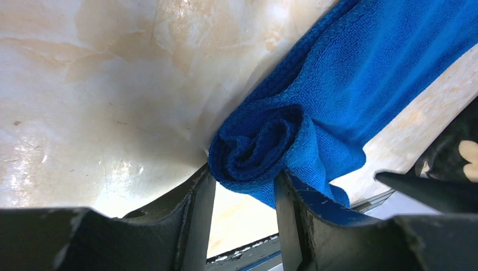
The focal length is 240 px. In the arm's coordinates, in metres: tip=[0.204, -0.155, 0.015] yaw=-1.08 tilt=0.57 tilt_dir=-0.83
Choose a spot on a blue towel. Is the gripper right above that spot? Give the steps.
Blue towel: pixel (375, 51)
Spot straight below the gripper: (243, 167)
Offset right in the picture ≈ 0.091 m
Offset up in the picture ≈ 0.056 m
Picture right, in the arm's axes = (cos(yaw), sin(yaw)) = (cos(-1.08), sin(-1.08)) = (0.471, -0.882)
Picture up, in the arm's axes = (-sin(yaw), cos(yaw)) = (0.882, 0.471)
Move = offset right × picture right + offset up × picture up = 0.091 × (0.471, -0.882) + 0.056 × (0.882, 0.471) = (0.092, -0.054) m
Goal = tip + move = (0.204, -0.155) + (0.092, -0.054) = (0.296, -0.209) m
Distance to move = √(0.092² + (-0.054)²) = 0.107 m
Lined up (within 0.02 m)? 0.107 ≥ 0.02, so no
